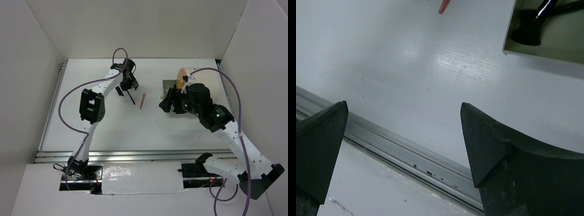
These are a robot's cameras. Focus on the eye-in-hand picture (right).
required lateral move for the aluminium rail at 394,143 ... Left
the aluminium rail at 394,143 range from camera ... 46.2 centimeters
